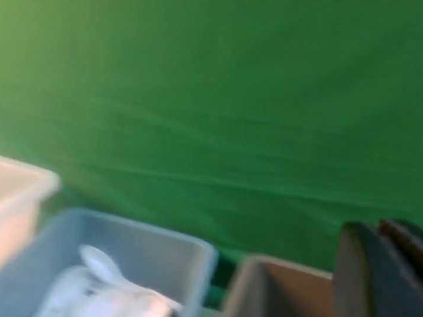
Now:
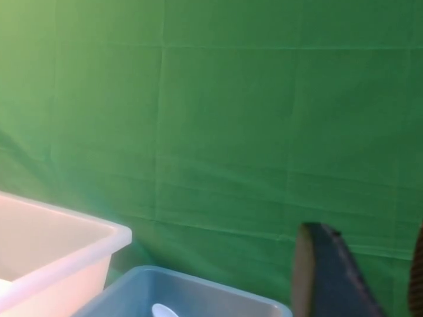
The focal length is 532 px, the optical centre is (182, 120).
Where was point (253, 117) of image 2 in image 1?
[179, 61]
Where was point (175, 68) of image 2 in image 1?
[97, 6]
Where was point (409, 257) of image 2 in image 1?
[325, 196]
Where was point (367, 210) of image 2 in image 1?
[289, 153]
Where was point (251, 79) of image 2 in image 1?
[177, 20]
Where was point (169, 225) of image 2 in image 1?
[96, 168]
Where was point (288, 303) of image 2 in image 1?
[215, 243]
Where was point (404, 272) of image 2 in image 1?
[320, 210]
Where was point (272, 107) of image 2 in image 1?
[198, 50]
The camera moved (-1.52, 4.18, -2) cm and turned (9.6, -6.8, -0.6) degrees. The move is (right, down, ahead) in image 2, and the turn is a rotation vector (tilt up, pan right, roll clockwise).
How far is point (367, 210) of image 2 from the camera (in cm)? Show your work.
Match in image 1: (289, 153)
Lens distortion: small
With the camera's turn undone = (289, 153) rotated by (-9.6, 6.8, 0.6) degrees = (360, 249)
Shift in y = 249 − 210 = 39 px
Pixels from centre = 249 − 120 = 129 px
Depth = (focal length × move down − pixels from centre × move ahead) / shift = (532 × 4.18 − 129 × (-2)) / 39 = (2223.76 − (-258)) / 39 = 2481.76 / 39 = 63.6 cm
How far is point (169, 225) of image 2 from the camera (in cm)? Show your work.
Match in image 1: (96, 168)
Lens distortion: small
With the camera's turn undone = (96, 168) rotated by (-9.6, 6.8, 0.6) degrees = (157, 258)
Shift in y = 258 − 225 = 33 px
Pixels from centre = 258 − 120 = 138 px
Depth = (focal length × move down − pixels from centre × move ahead) / shift = (532 × 4.18 − 138 × (-2)) / 33 = (2223.76 − (-276)) / 33 = 2499.76 / 33 = 75.8 cm
